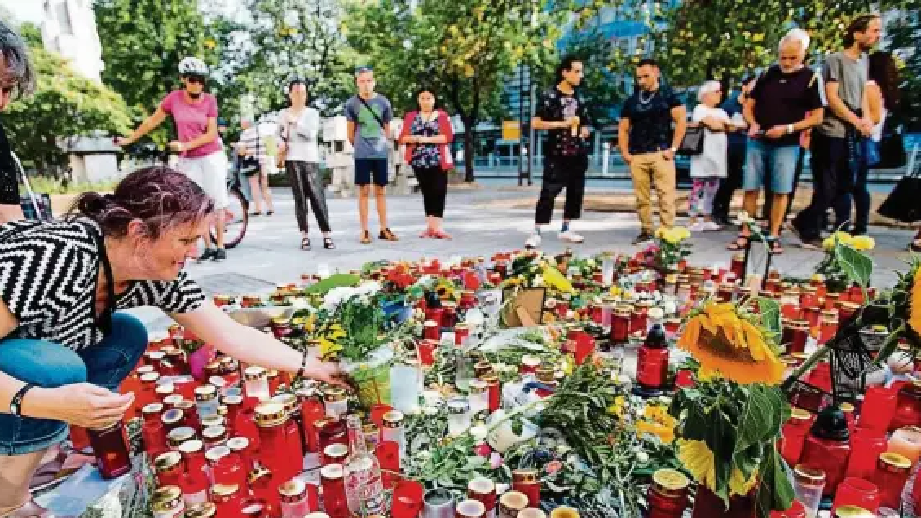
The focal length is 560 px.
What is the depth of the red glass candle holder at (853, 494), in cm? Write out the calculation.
Endpoints: (832, 499), (879, 499)
Real size ≈ 10.9 cm
Apparent size = 879 - 832 = 47 px
Depth = focal length · real size / apparent size = 560 · 10.9 / 47 = 129.9 cm
